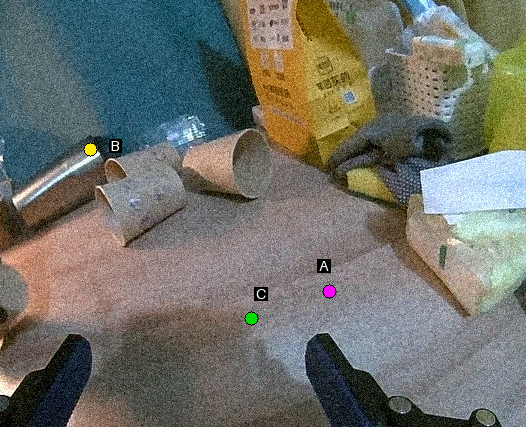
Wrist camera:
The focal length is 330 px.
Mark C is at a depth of 227 mm.
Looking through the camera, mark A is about 233 mm away.
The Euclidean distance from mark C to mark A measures 61 mm.
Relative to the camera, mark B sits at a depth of 416 mm.
